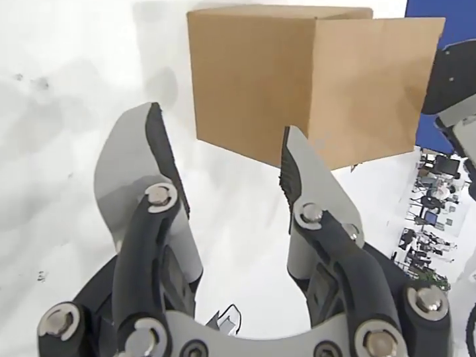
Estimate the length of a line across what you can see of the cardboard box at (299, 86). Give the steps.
True size ≈ 13.6 cm
Edge pixels: (192, 83), (424, 90)
Size in pixels = √((424 - 192)² + (90 - 83)²) = 232 px
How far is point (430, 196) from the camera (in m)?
6.697
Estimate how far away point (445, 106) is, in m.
0.217
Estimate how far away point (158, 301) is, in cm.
6.5
